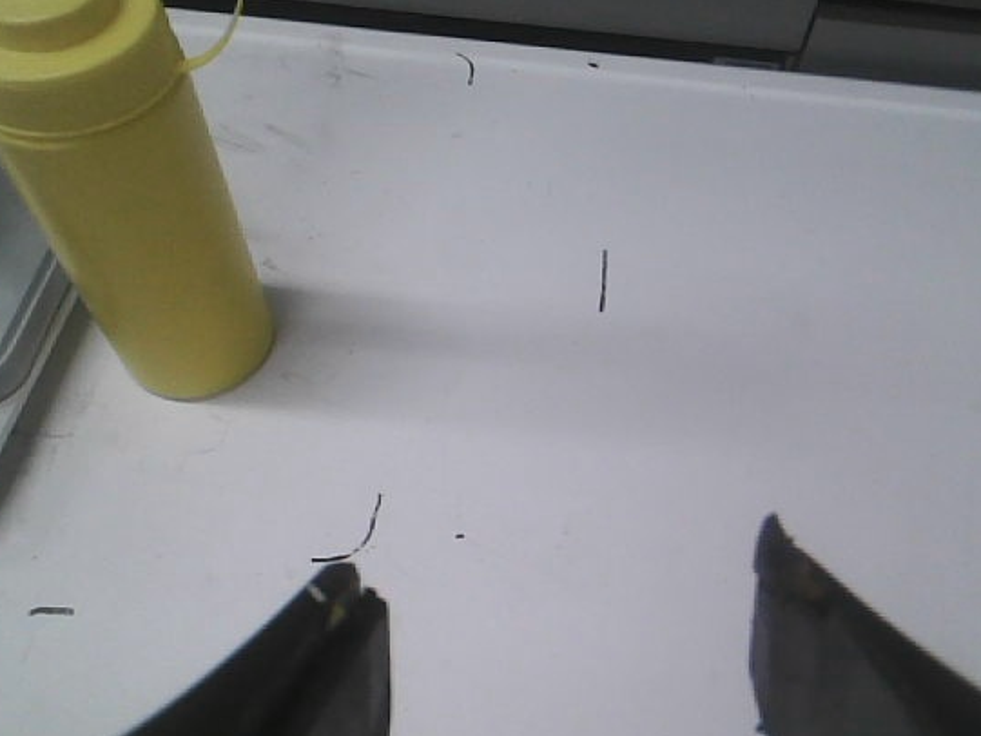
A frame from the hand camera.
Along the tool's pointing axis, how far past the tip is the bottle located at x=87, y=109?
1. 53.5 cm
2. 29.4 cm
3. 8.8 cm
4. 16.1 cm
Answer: 4. 16.1 cm
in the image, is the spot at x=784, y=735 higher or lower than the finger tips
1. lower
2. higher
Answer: 1. lower
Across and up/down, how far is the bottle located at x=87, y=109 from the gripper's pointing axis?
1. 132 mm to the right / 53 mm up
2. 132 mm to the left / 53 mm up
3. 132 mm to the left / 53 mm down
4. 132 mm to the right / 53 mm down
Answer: 2. 132 mm to the left / 53 mm up
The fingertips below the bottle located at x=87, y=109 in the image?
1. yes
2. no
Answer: 1. yes
